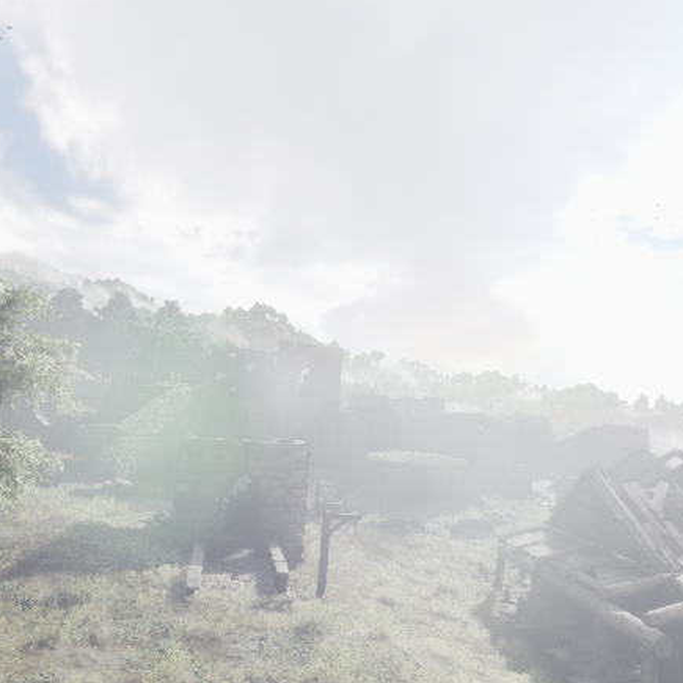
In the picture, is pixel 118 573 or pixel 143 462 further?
pixel 143 462

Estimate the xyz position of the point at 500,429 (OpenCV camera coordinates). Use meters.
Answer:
(24.83, 14.18, 76.56)

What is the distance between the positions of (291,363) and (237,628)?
103 feet

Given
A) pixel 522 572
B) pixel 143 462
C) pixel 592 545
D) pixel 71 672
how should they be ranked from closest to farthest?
pixel 71 672
pixel 592 545
pixel 522 572
pixel 143 462

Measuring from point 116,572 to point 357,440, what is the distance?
29.6 m

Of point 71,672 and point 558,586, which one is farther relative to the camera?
point 558,586

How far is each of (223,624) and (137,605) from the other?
3.01 m

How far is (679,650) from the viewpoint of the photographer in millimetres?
14791

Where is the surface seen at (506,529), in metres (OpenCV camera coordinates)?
(11.03, 12.74, 32.43)

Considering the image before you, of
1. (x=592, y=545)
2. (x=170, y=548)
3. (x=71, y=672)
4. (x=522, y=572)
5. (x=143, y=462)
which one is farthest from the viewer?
(x=143, y=462)

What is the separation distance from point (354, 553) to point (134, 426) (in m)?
18.4

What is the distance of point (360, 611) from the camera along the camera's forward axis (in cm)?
1916

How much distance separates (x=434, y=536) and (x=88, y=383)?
60.0 metres

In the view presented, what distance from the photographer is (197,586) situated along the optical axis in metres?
16.8

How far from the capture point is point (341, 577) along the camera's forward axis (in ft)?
75.4

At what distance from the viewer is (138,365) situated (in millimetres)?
52917

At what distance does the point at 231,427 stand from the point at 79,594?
91.8 feet

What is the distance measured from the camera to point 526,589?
23.9m

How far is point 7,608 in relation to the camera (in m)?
15.2

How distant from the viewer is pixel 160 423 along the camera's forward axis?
38.1 metres

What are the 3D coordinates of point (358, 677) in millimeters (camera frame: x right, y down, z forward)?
(495, 9254, 13320)

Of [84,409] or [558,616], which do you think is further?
[84,409]

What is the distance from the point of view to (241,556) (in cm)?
2304
